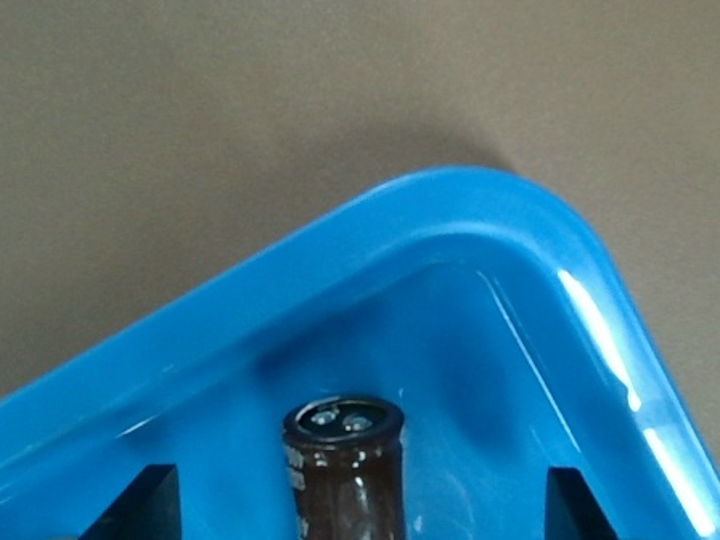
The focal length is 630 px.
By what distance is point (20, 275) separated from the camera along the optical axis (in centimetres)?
16.5

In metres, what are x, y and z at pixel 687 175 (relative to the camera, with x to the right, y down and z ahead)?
(0.082, -0.024, 0.151)

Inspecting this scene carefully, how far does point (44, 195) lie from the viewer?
161mm

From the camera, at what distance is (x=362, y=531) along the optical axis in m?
0.138

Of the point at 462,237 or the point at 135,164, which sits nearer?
the point at 462,237

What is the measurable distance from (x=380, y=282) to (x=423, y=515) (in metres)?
0.065

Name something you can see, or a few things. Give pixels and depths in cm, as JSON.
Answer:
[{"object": "dark brown capacitor", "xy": [347, 532], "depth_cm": 13.8}]

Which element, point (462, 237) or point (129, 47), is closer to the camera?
point (462, 237)

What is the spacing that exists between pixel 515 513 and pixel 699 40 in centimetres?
13.0

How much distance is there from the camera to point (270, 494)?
168mm

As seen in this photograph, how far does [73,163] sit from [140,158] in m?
0.017

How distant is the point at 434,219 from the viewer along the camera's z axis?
0.406 feet

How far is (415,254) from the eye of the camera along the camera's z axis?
0.129 m

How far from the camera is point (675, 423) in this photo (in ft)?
0.423

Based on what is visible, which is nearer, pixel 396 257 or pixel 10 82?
pixel 396 257

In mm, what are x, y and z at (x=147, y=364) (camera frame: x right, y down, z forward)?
(-44, 20, 133)

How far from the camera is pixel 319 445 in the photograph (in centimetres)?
13.5

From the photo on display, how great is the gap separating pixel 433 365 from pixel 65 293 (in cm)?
9.6
